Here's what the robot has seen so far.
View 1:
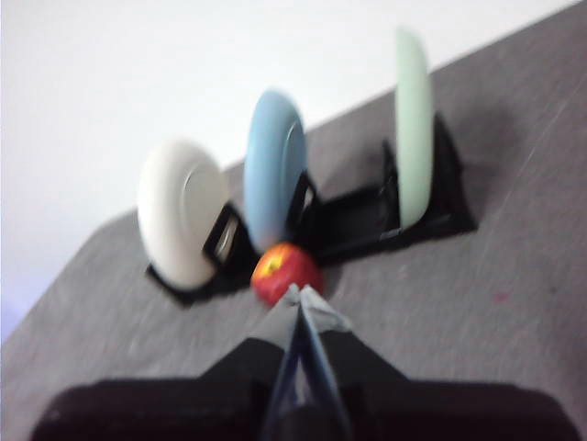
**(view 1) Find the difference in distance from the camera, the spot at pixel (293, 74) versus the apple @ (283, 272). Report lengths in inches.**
14.3

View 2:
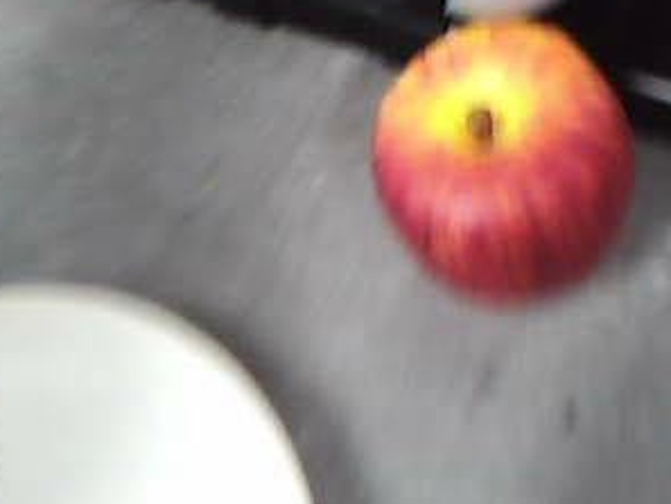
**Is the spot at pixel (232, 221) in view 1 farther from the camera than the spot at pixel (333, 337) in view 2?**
yes

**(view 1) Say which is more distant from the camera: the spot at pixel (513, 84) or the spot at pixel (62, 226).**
spot at pixel (62, 226)

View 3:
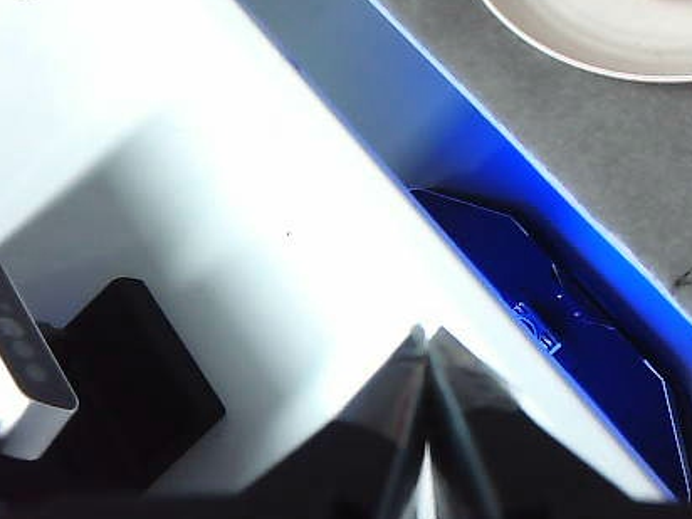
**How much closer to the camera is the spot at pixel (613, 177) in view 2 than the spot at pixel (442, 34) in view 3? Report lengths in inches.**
3.2

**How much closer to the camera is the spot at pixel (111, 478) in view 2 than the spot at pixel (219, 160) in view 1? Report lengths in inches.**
24.3

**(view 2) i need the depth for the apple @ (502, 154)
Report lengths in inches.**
9.8

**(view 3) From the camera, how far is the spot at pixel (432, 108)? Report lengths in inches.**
45.7

